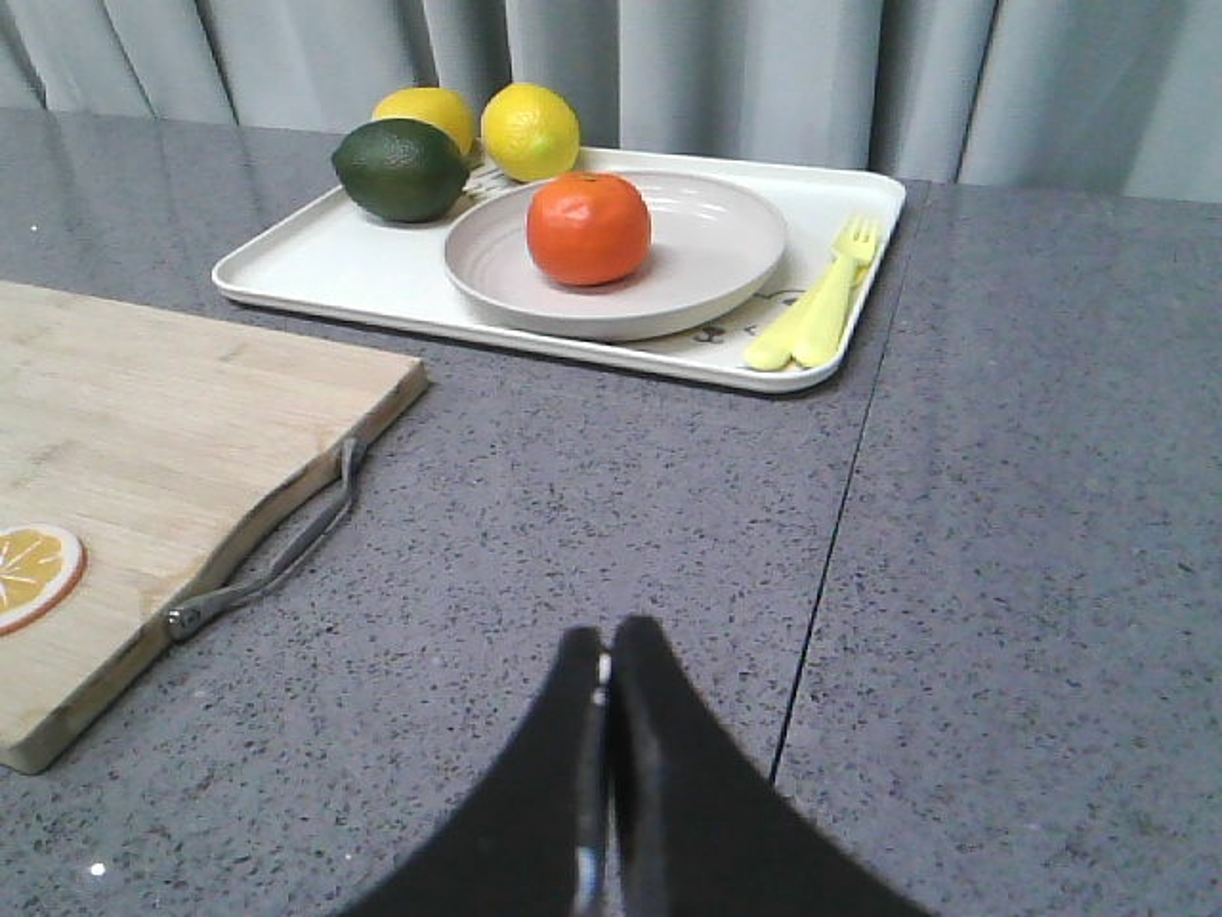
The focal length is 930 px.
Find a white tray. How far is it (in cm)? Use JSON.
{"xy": [333, 262], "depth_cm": 60.4}
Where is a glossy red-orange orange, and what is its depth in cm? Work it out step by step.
Position in the image: (587, 218)
Endpoints: (527, 229), (650, 229)
Apparent size = 650 - 527 = 123 px
Actual size ~ 6.8 cm
Distance = focal length * actual size / apparent size = 930 * 6.8 / 123 = 51.4 cm
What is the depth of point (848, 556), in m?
0.352
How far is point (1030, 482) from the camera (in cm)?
37.9
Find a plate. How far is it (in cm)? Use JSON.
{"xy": [718, 237], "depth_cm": 58.7}
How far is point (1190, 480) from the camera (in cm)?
37.2
